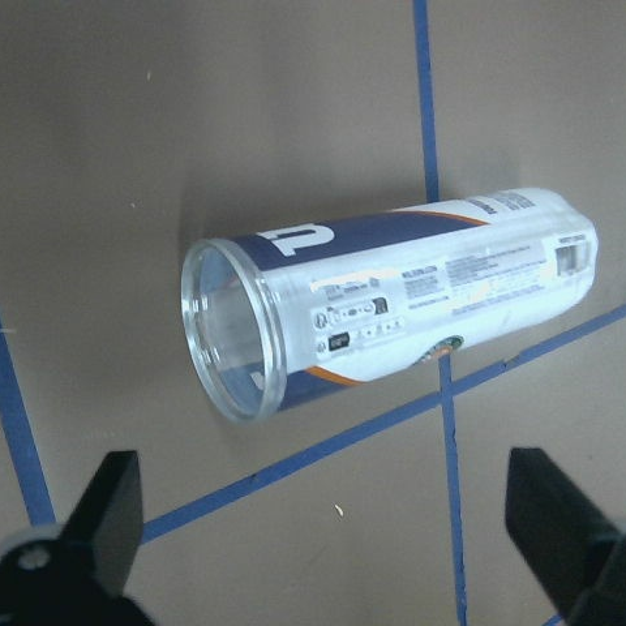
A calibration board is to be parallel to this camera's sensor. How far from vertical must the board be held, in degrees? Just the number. 54
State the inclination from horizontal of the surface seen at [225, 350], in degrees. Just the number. 74
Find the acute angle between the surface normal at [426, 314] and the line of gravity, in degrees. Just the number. 3
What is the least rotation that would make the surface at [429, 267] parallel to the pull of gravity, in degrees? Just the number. 67
